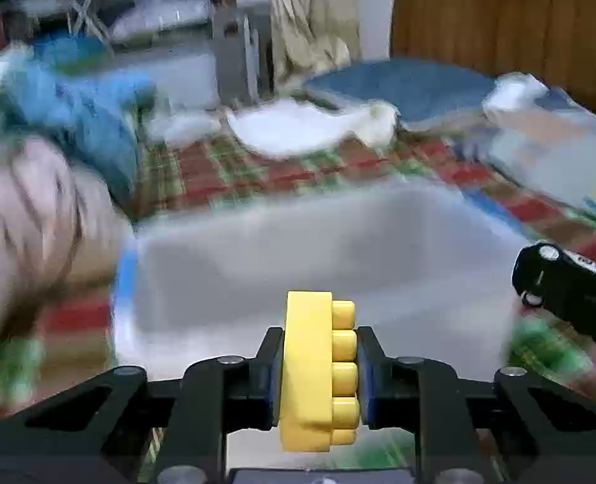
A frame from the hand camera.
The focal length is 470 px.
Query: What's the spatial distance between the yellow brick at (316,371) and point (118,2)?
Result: 2645 mm.
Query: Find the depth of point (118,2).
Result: 2187 mm.
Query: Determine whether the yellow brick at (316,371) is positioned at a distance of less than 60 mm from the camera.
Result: No.
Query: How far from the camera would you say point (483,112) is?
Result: 985 mm.
